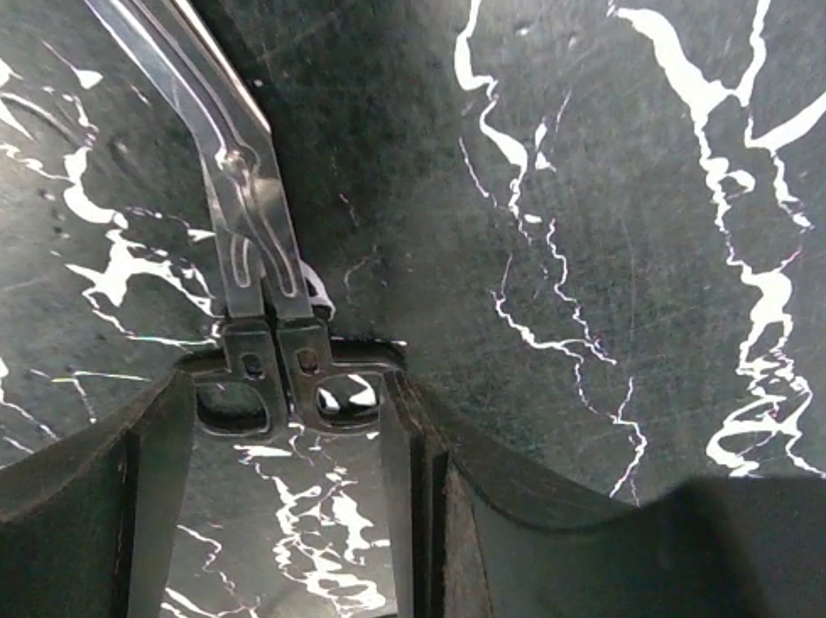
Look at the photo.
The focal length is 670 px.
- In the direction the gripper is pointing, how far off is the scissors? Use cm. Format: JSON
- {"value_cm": 1.4}
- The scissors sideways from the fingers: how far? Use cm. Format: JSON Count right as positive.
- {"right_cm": -0.2}
